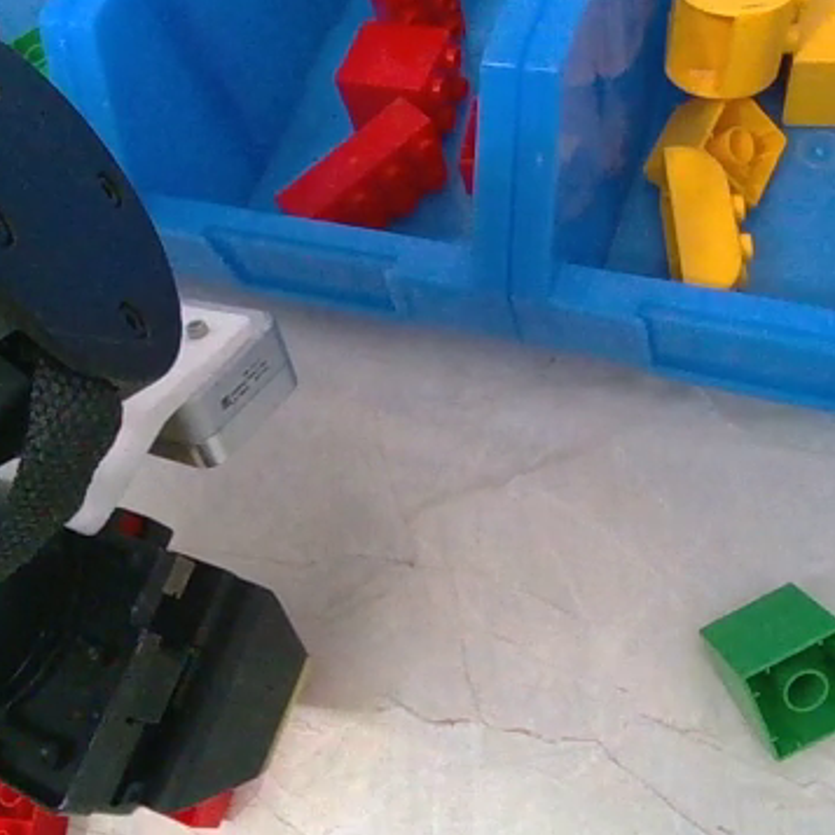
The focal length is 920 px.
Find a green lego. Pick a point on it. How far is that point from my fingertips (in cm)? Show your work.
Where the fingertips would meet: at (427, 810), depth ≈ 9.3 cm
Green lego: at (784, 658), depth ≈ 24.6 cm
Forward = object depth − fingertip depth = 24.6 − 9.3 = 15.3 cm
Right of the fingertips ≈ 9.8 cm
Down from the fingertips ≈ 1.7 cm
Straight-line distance = √(forward² + right² + down²) = √(15.3² + 9.8² + 1.7²) = 18.2 cm
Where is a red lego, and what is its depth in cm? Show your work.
Position in the image: (384, 167)
Opposite edges: (341, 146), (398, 217)
Size in pixels = √((398 − 341)² + (217 − 146)²) = 91 px
Actual size ≈ 3.4 cm
Depth = focal length × actual size / size in pixels = 920 × 3.4 / 91 = 34.4 cm
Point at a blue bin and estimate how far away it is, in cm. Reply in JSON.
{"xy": [202, 17], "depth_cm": 33.4}
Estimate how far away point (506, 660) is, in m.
0.294
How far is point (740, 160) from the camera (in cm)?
32.1
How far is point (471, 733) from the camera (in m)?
0.287
